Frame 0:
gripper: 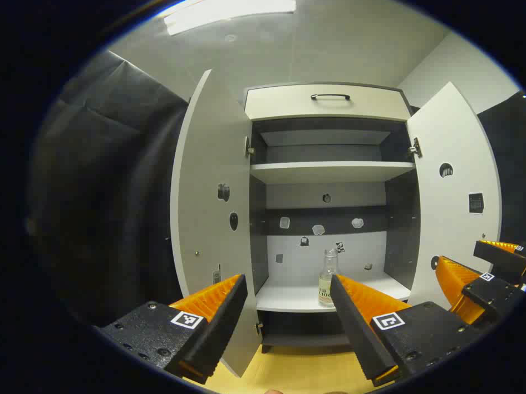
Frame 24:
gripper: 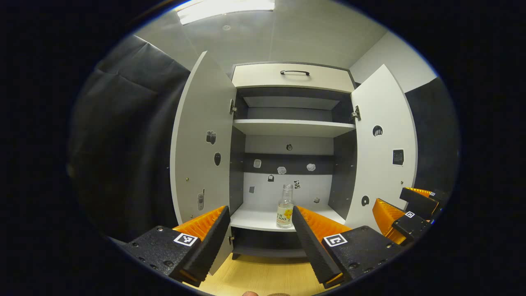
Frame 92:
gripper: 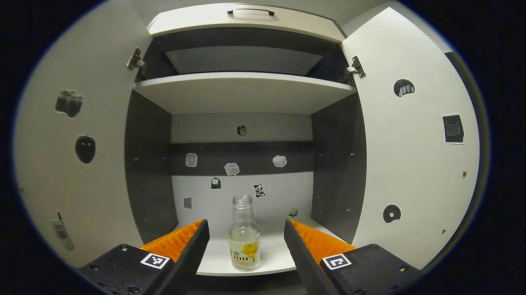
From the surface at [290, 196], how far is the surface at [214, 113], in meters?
Best guess: 0.407 m.
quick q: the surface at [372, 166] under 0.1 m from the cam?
No.
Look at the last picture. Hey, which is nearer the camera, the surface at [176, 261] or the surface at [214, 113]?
It looks like the surface at [176, 261] is nearer.
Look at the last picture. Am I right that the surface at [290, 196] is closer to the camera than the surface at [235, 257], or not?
No.
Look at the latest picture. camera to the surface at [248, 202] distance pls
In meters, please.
Looks like 0.260 m.
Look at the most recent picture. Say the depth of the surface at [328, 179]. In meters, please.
Around 0.451 m.
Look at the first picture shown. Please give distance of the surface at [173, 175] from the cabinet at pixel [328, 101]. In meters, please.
About 0.460 m apart.
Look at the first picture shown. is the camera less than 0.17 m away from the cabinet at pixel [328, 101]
No.
